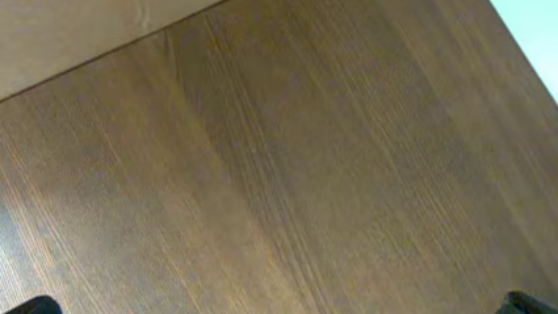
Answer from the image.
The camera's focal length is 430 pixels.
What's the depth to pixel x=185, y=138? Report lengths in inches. 18.9
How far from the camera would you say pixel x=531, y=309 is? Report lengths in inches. 3.3
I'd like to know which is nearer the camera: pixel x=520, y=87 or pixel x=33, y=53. pixel x=33, y=53
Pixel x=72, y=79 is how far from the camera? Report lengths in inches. 18.8
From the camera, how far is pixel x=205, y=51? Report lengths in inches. 19.9
